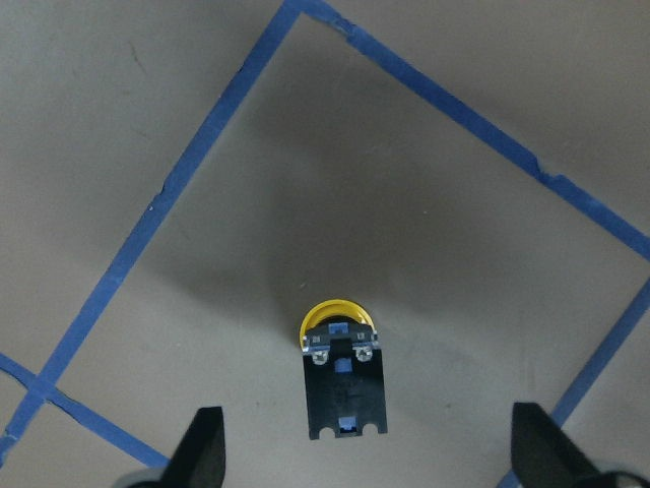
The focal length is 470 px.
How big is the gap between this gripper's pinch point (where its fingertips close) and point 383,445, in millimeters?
107

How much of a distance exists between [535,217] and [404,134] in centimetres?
8.0

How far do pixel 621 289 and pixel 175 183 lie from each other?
0.24m

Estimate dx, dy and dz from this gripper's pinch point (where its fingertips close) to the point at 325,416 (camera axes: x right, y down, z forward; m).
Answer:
(-0.013, 0.004, 0.011)

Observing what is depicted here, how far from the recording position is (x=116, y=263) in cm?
24.0

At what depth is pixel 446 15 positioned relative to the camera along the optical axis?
0.23 metres

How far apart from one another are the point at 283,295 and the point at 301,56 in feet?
0.40

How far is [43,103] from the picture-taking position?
0.23 meters

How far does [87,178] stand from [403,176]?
159 mm

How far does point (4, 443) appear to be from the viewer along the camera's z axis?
9.72 inches

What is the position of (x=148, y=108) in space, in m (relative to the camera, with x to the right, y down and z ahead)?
(-0.089, -0.068, 0.234)

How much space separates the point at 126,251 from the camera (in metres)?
0.24

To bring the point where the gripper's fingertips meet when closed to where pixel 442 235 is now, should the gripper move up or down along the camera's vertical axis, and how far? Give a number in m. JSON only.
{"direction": "up", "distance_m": 0.063}

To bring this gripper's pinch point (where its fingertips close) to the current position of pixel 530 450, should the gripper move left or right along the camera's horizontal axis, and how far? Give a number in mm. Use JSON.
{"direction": "right", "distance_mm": 44}

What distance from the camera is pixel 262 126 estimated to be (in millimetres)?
236

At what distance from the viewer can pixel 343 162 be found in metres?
0.24

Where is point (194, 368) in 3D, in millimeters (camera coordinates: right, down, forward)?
(-70, 64, 246)

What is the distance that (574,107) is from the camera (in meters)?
0.24

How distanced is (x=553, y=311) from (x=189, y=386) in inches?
7.69

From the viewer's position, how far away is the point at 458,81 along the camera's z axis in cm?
23.7

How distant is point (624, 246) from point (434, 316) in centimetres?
10.6

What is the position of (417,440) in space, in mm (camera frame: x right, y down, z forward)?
(48, 105, 253)
